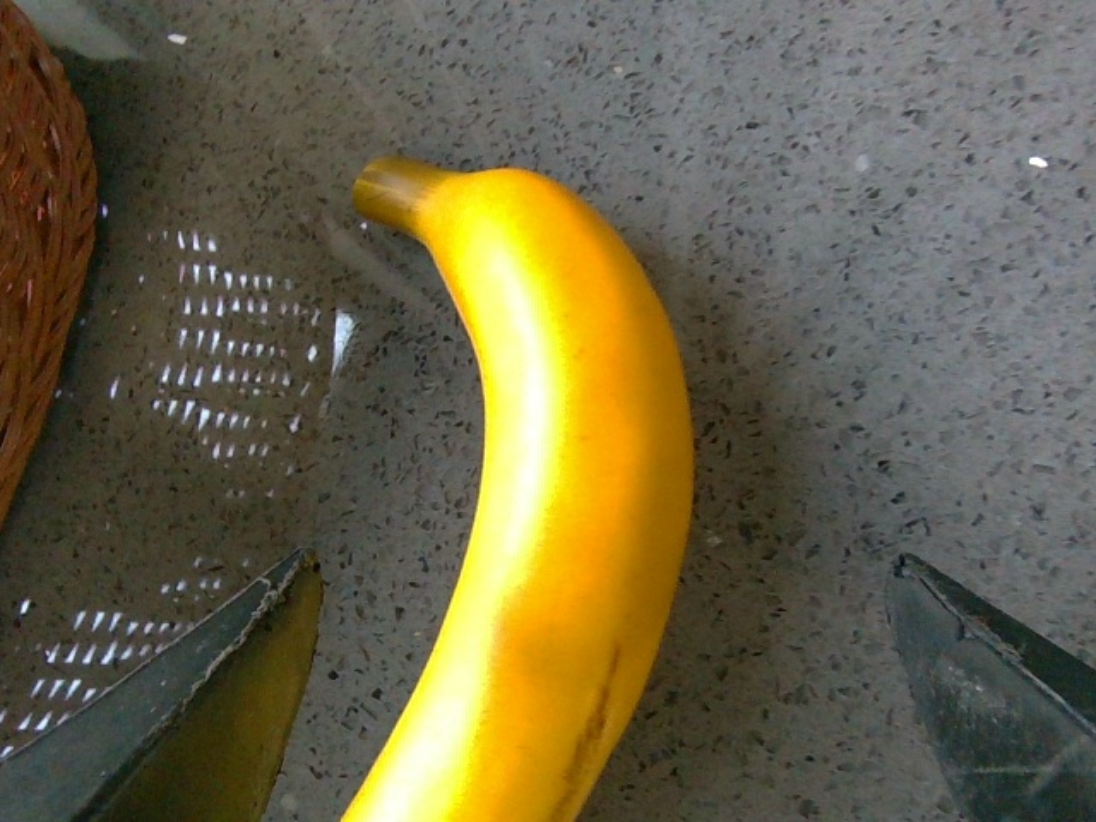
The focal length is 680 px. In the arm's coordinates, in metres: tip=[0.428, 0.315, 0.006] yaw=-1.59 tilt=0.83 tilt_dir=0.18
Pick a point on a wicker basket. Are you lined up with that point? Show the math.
Wicker basket: at (47, 170)
Where the gripper would land if lowered vertically: (608, 575)
Offset right in the picture ≈ -0.138 m
Offset up in the picture ≈ 0.095 m
Picture right, in the arm's axes = (cos(yaw), sin(yaw)) = (cos(-1.59), sin(-1.59)) = (-0.019, -1.000)
Picture up, in the arm's axes = (-sin(yaw), cos(yaw)) = (1.000, -0.019)
Move = offset right × picture right + offset up × picture up = -0.138 × (-0.019, -1.000) + 0.095 × (1.000, -0.019) = (0.098, 0.136) m
Goal = tip + move = (0.428, 0.315) + (0.098, 0.136) = (0.526, 0.451) m
Length of the move = √(0.098² + 0.136²) = 0.168 m
Lined up (within 0.02 m)? 0.168 ≥ 0.02, so no
